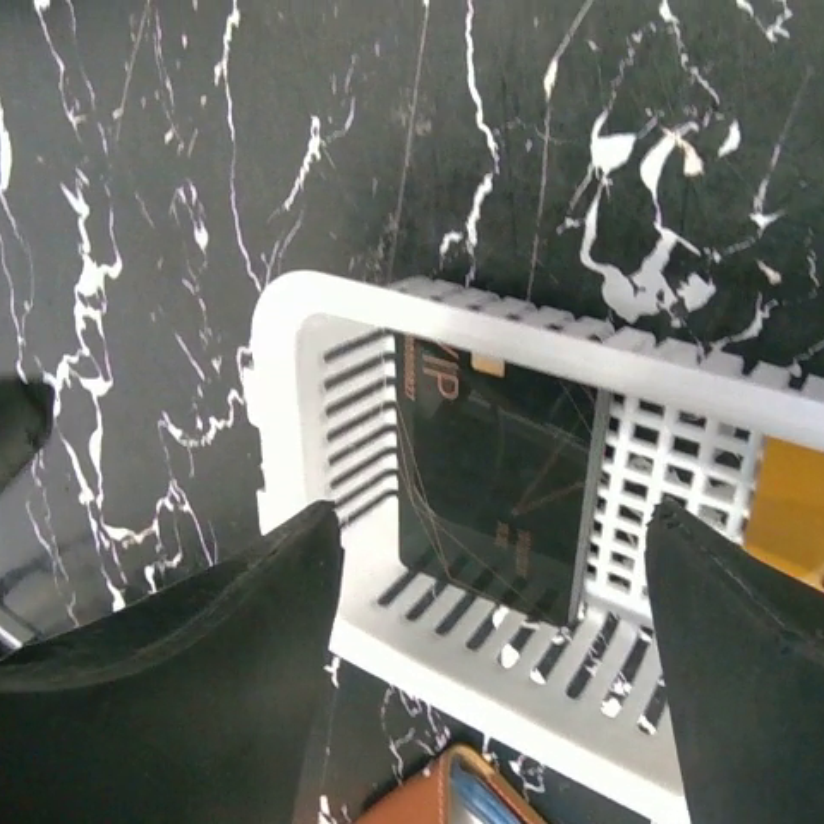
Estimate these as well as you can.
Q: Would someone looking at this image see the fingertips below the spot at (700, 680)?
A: no
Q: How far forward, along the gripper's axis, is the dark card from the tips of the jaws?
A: 3.2 centimetres
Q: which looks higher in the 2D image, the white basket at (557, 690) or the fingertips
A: the fingertips
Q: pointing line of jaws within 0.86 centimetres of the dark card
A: no
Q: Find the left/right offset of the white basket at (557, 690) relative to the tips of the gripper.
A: right: 1.6 centimetres
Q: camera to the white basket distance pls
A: 18.6 centimetres
